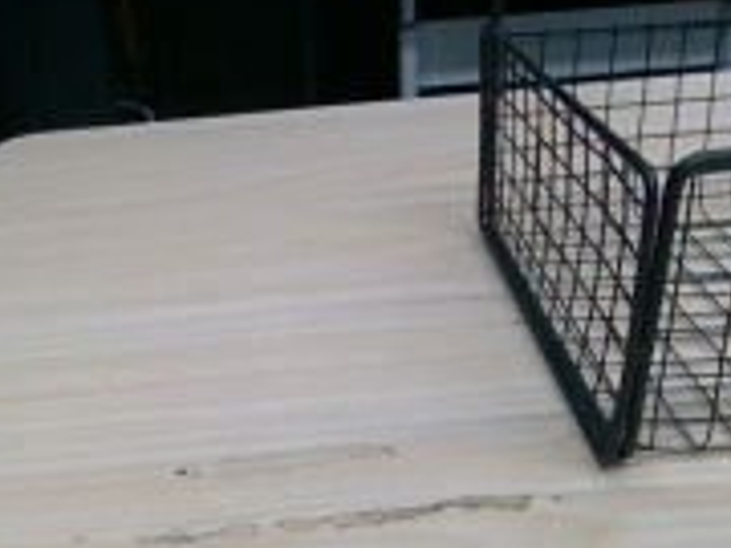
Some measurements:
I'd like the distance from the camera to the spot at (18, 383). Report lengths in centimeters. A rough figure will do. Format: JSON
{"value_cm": 28}
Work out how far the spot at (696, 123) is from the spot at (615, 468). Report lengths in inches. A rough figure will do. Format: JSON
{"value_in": 12}
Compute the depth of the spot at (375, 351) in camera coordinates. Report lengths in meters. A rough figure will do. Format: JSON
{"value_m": 0.29}
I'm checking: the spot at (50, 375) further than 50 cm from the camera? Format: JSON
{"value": false}
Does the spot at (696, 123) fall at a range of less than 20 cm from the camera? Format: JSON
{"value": false}
